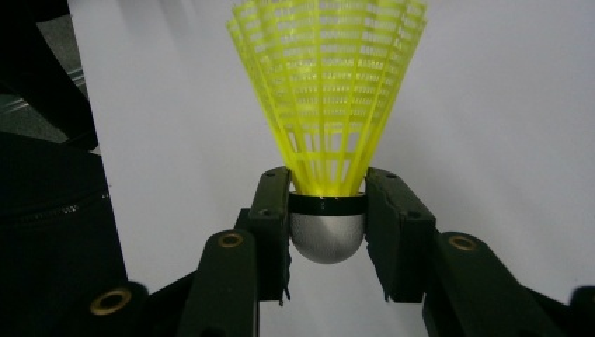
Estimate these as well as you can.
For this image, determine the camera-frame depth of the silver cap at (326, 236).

8.8 cm.

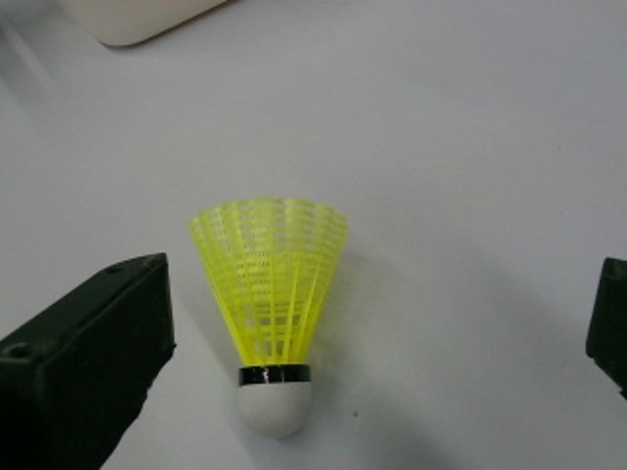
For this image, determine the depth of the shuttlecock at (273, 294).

15.1 cm.

